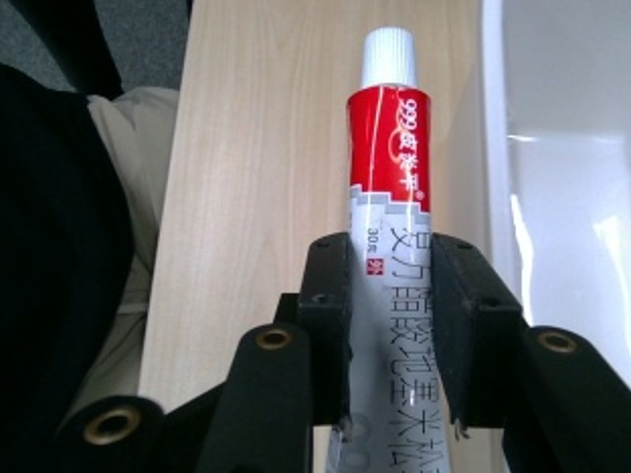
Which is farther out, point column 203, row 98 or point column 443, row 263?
My answer is point column 203, row 98.
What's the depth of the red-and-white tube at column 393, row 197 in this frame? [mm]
I'd say 100 millimeters.
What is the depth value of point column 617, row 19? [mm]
About 203 millimeters.
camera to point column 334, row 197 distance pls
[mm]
Approximately 284 millimeters.
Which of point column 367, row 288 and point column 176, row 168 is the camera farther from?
Point column 176, row 168, it's more distant.
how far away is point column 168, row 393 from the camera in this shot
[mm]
259 millimeters or so.
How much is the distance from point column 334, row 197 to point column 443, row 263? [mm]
I get 199 millimeters.
